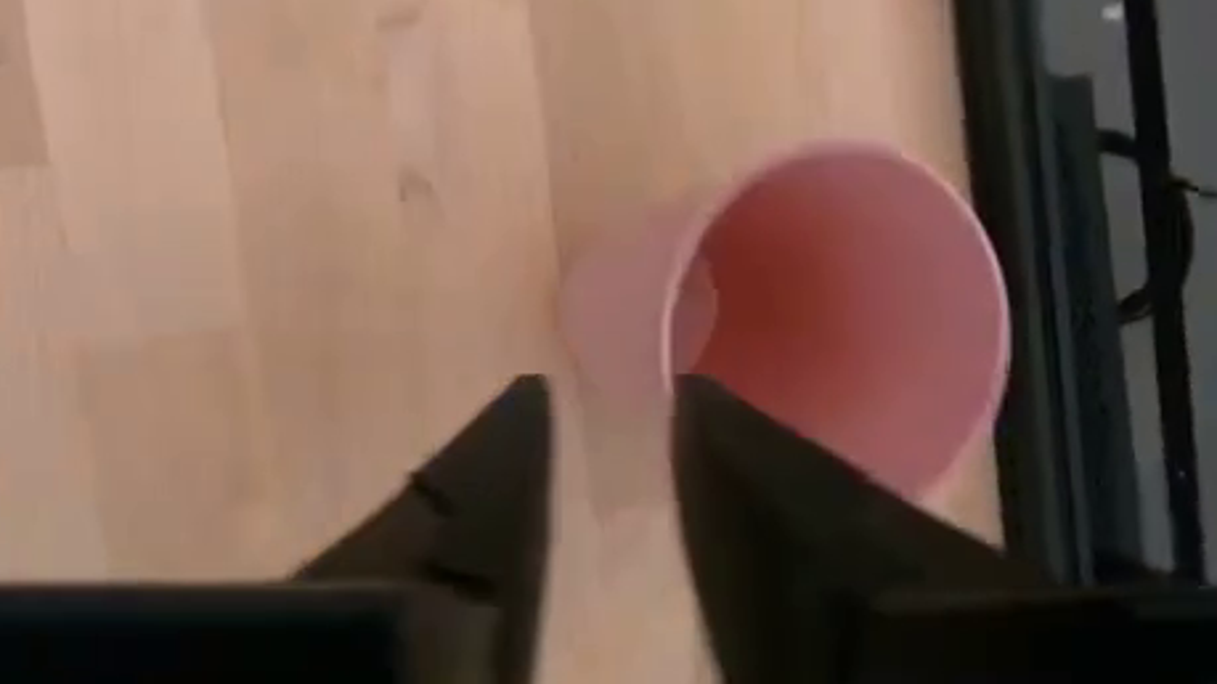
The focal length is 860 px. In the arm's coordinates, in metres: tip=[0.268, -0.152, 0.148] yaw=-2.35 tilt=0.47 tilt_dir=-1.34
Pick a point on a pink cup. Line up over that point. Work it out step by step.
Pink cup: at (717, 306)
Going straight down, the gripper lands at: (430, 344)
Error right in the image ≈ 0.088 m
Error up in the image ≈ 0.010 m
Image right, in the arm's axes = (cos(yaw), sin(yaw)) = (cos(-2.35), sin(-2.35)) = (-0.703, -0.711)
Image up, in the arm's axes = (-sin(yaw), cos(yaw)) = (0.711, -0.703)
Move = error right × image right + error up × image up = 0.088 × (-0.703, -0.711) + 0.010 × (0.711, -0.703) = (-0.055, -0.070) m
New position = tip + move = (0.268, -0.152) + (-0.055, -0.070) = (0.213, -0.222) m
Distance to move = √((-0.055)² + (-0.070)²) = 0.089 m
Already lined up (within 0.02 m)? 0.089 ≥ 0.02, so no
